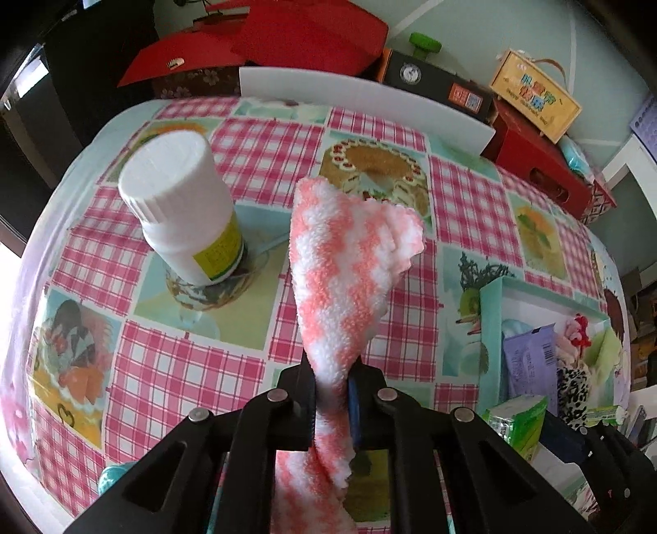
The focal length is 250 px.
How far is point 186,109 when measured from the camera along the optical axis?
23.6cm

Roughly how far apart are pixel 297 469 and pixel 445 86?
0.428 meters

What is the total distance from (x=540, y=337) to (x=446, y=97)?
0.326 meters

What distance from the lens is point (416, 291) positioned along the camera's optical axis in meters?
0.186

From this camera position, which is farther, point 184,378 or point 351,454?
point 184,378

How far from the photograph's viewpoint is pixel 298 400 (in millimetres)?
76

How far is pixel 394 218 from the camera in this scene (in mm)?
109

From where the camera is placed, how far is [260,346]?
0.518 ft

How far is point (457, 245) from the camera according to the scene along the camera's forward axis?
20.7 cm

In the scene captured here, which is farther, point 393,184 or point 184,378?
point 393,184

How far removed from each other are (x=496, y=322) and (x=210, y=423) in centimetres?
18.7

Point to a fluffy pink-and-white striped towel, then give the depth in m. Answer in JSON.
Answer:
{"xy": [337, 263], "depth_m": 0.098}

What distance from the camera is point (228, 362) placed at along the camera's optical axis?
0.495 feet

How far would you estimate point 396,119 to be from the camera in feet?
0.970

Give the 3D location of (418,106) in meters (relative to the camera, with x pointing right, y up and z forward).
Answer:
(0.126, 0.245, 0.271)

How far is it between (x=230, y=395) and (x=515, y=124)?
0.580 metres

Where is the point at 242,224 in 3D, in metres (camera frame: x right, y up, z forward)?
(-0.068, 0.046, 0.190)

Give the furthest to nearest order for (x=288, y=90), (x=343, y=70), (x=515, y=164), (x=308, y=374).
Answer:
(x=515, y=164), (x=288, y=90), (x=343, y=70), (x=308, y=374)
